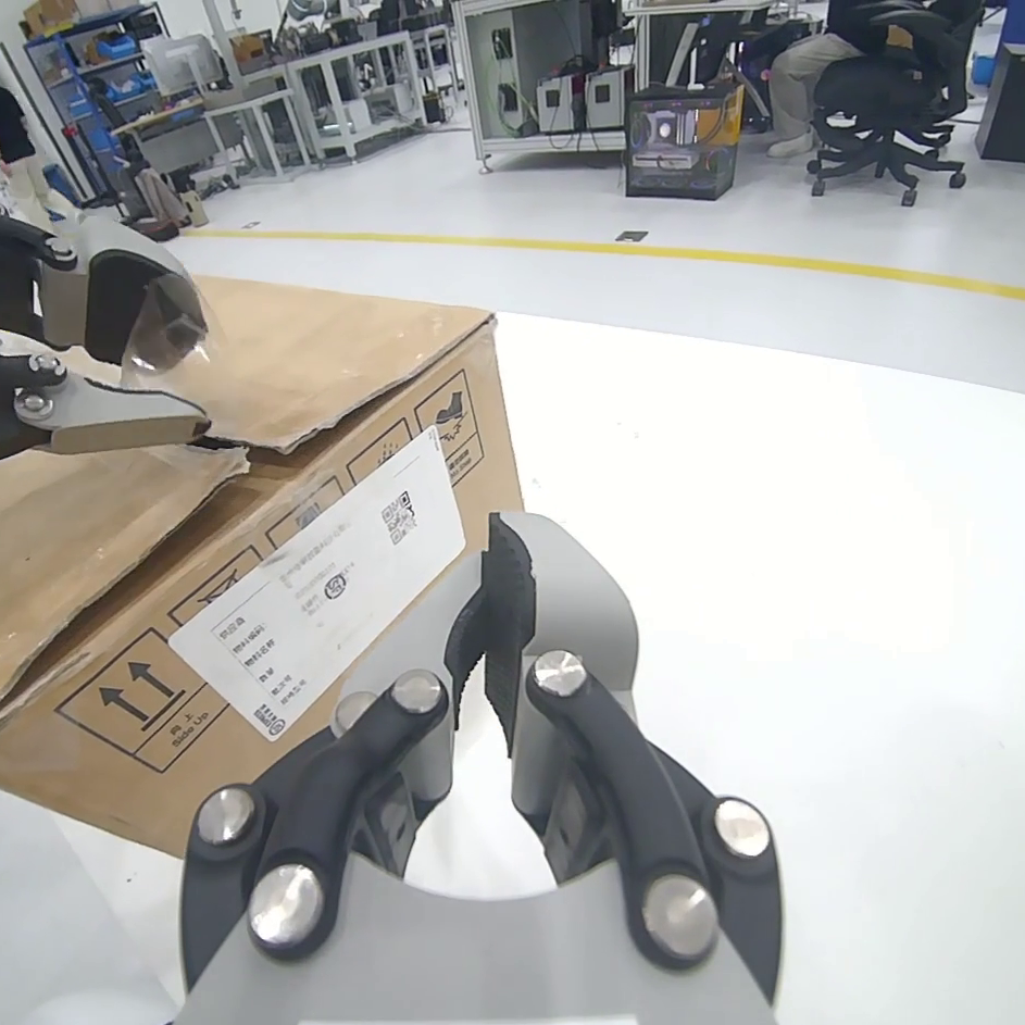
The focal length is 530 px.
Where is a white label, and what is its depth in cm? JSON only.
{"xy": [279, 639], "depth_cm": 19.5}
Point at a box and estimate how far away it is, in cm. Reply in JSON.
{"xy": [33, 591], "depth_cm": 15.4}
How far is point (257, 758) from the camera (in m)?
0.206
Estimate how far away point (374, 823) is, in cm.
7.5
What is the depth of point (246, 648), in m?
0.185
